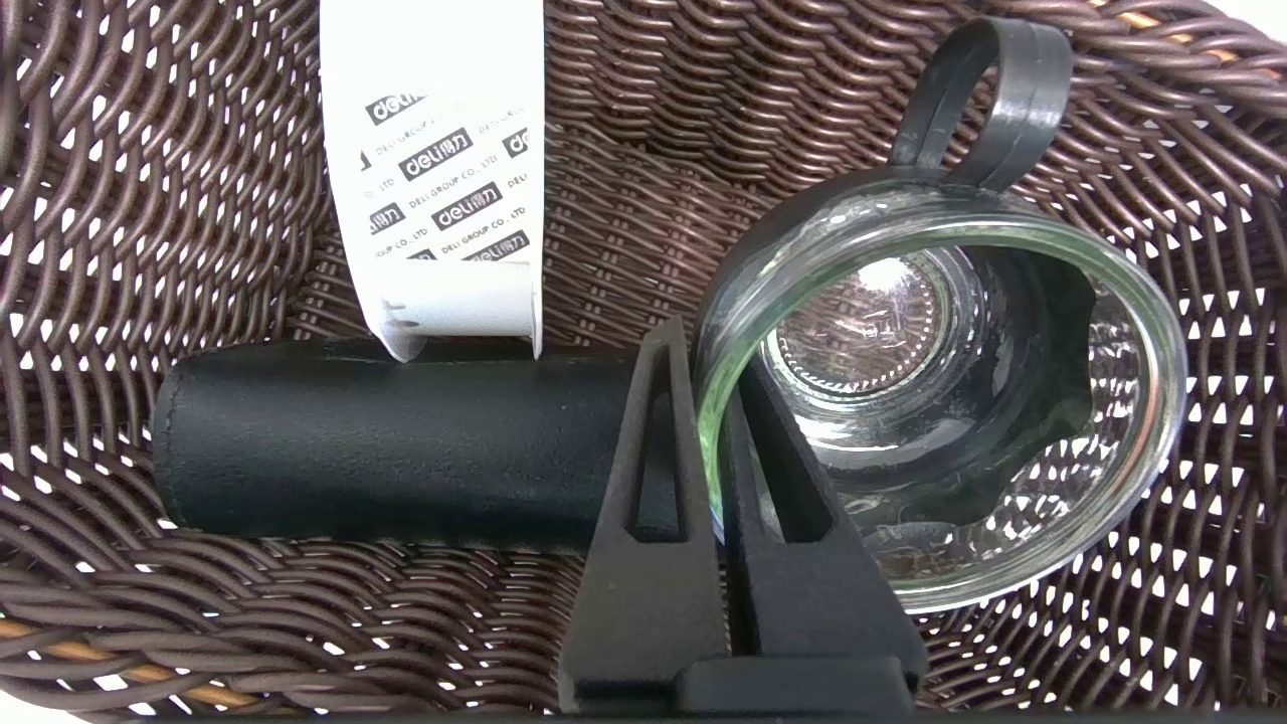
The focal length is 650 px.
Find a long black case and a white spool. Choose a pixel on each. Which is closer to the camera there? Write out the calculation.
Long black case: pixel (392, 443), depth ≈ 14.6 cm
White spool: pixel (437, 171), depth ≈ 11.6 cm
Compare the depths: 11.6 < 14.6
Answer: white spool
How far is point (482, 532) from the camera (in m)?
0.15
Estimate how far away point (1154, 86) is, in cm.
15.3
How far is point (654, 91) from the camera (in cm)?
20.2
